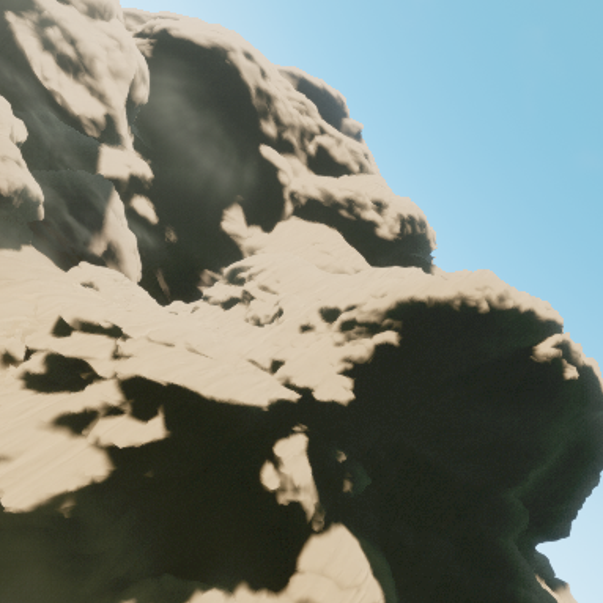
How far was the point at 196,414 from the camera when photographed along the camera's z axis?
34.8 metres

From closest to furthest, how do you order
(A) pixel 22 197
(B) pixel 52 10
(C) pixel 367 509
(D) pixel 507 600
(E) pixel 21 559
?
1. (E) pixel 21 559
2. (C) pixel 367 509
3. (D) pixel 507 600
4. (A) pixel 22 197
5. (B) pixel 52 10

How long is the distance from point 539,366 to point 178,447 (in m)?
27.6

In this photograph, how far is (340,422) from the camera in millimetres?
40293

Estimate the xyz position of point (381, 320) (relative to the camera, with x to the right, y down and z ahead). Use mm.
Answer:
(7017, 1448, 42541)

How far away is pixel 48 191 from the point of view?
7662 centimetres

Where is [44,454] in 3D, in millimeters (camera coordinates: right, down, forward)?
(-14719, 8668, 33620)

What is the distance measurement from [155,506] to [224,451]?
509 centimetres

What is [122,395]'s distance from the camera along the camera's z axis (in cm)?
3503

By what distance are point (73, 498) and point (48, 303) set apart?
1937 cm

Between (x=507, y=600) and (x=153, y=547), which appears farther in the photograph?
(x=507, y=600)

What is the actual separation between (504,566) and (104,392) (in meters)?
37.1

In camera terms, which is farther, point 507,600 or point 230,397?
point 507,600

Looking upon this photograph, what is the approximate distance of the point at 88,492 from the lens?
32.0 m

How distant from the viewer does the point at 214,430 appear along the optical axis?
3531cm

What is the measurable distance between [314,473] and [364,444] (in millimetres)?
6900

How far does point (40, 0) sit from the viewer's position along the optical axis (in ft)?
250

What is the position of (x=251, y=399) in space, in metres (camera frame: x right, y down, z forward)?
(-3.00, 6.19, 35.04)

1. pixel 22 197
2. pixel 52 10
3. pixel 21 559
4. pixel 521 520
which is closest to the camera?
pixel 21 559

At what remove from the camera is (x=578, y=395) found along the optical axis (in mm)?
43480

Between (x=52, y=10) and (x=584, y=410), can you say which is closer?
(x=584, y=410)

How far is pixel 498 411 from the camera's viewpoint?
41.1 metres

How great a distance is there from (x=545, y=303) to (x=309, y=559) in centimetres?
2818
